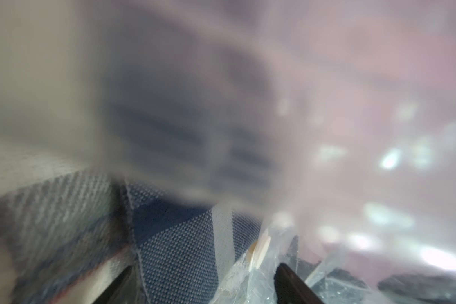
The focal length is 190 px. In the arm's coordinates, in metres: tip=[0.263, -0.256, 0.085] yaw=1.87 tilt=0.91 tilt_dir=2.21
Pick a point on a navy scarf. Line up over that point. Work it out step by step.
Navy scarf: pixel (179, 262)
Where the gripper would land: (170, 249)
Error right in the image ≈ 0.005 m
Error up in the image ≈ -0.010 m
Image right, in the arm's axes = (cos(yaw), sin(yaw)) = (cos(1.87), sin(1.87)) = (-0.295, 0.956)
Image up, in the arm's axes = (-sin(yaw), cos(yaw)) = (-0.956, -0.295)
Move = error right × image right + error up × image up = 0.005 × (-0.295, 0.956) + (-0.010) × (-0.956, -0.295) = (0.008, 0.008) m
New position = tip + move = (0.263, -0.256) + (0.008, 0.008) = (0.271, -0.248) m
Length of the move = √(0.008² + 0.008²) = 0.011 m
Lined up to begin with (within 0.02 m)? 0.011 < 0.02, so yes
